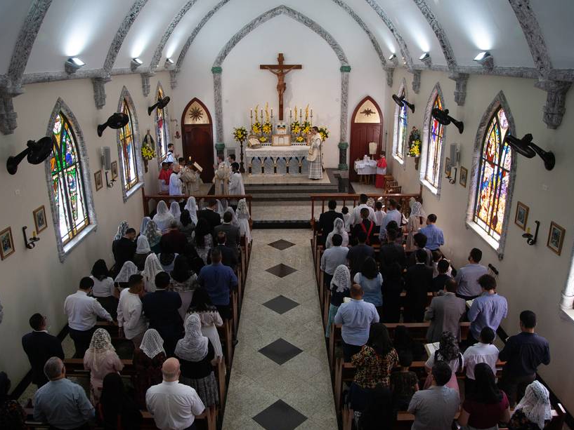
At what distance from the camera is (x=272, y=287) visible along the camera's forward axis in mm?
9982

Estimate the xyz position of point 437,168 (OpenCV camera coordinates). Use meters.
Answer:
(3.83, -1.18, 12.55)

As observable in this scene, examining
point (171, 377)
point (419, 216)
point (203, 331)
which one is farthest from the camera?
point (419, 216)

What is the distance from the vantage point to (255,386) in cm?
704

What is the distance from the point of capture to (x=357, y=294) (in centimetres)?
592

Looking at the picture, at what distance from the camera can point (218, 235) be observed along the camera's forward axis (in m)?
7.99

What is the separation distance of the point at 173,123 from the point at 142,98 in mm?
3813

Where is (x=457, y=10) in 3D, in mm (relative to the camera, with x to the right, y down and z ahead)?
(2822, -3394, 8179)

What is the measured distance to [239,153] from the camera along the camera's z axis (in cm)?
1806

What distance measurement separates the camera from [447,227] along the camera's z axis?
36.3 feet

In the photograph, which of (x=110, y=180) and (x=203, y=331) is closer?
(x=203, y=331)

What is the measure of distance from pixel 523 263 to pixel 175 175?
870cm

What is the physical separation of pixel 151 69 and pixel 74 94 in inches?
185

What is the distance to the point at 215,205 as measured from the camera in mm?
10355

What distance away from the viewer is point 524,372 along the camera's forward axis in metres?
5.35

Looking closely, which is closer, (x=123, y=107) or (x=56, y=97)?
(x=56, y=97)

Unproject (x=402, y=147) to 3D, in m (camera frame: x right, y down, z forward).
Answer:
(3.79, -2.22, 16.22)

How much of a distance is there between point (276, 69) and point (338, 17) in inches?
107

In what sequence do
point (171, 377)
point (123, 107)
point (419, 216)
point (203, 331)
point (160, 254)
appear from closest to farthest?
point (171, 377)
point (203, 331)
point (160, 254)
point (419, 216)
point (123, 107)

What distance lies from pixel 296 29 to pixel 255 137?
3974 mm

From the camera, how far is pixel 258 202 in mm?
15345

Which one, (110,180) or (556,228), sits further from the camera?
(110,180)

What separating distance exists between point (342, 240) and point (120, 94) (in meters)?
6.89
